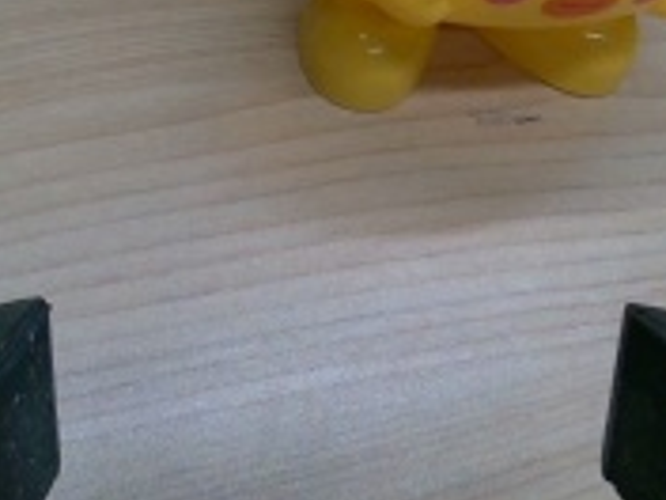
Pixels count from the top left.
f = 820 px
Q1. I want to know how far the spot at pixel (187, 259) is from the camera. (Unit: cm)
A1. ~16.1 centimeters

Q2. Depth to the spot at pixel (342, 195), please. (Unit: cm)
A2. ~18.1 centimeters

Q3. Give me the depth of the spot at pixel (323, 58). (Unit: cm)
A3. ~19.3 centimeters

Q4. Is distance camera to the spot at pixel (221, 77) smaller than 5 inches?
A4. No

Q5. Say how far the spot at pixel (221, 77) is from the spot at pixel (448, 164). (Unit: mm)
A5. ~56 millimeters

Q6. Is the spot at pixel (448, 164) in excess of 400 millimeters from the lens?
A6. No

